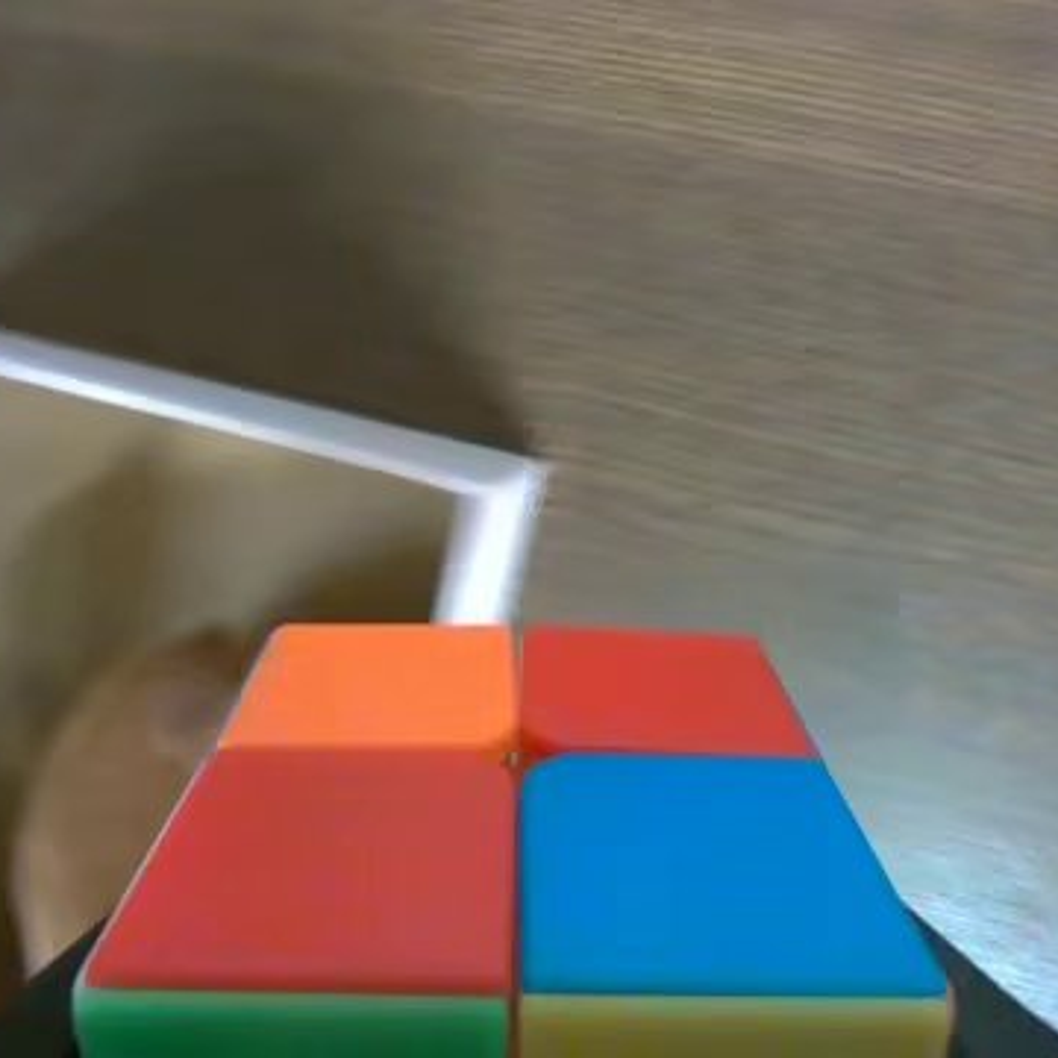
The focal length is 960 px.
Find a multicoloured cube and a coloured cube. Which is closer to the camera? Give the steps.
Multicoloured cube: pixel (506, 841), depth ≈ 6.6 cm
Coloured cube: pixel (630, 692), depth ≈ 8.7 cm
Comparison: 6.6 < 8.7
Closer: multicoloured cube
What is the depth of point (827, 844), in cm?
6.8
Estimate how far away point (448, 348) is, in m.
0.267
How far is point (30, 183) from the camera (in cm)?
27.6
